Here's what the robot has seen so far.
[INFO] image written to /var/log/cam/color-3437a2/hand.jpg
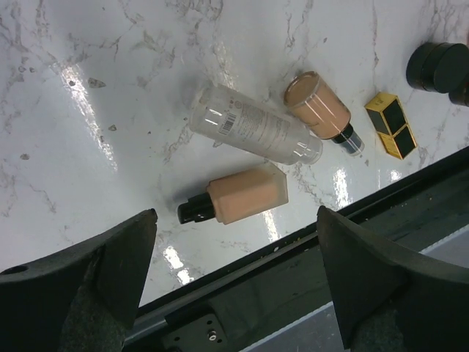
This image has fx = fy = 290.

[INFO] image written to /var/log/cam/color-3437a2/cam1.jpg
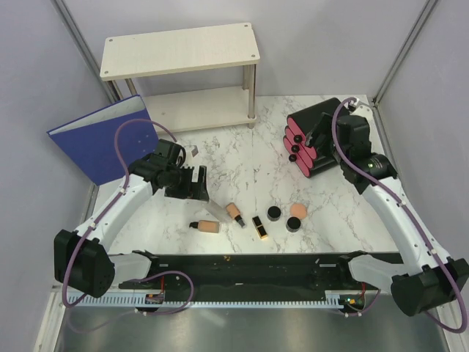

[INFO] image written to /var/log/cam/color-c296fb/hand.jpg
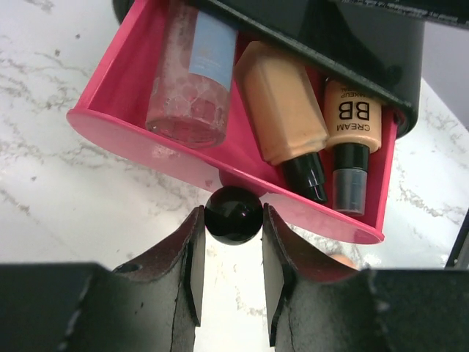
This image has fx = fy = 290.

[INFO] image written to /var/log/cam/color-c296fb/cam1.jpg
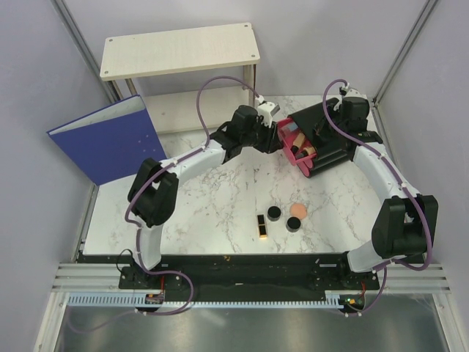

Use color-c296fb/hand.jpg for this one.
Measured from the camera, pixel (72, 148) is 26.7 centimetres away.
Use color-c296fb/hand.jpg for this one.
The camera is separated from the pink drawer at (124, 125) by 12.1 centimetres.
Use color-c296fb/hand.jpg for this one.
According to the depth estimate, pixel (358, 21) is 16.7 centimetres from the camera.
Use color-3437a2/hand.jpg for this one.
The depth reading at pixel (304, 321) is 41.0 centimetres.
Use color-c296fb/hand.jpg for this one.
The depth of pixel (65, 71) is 27.7 centimetres.
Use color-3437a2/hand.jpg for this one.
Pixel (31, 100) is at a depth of 19.5 centimetres.
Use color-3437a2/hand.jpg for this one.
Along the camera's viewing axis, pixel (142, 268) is 12.7 centimetres out.
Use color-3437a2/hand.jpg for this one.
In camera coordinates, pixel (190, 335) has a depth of 33.4 centimetres.
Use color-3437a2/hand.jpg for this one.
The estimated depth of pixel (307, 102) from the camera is 23.1 centimetres.
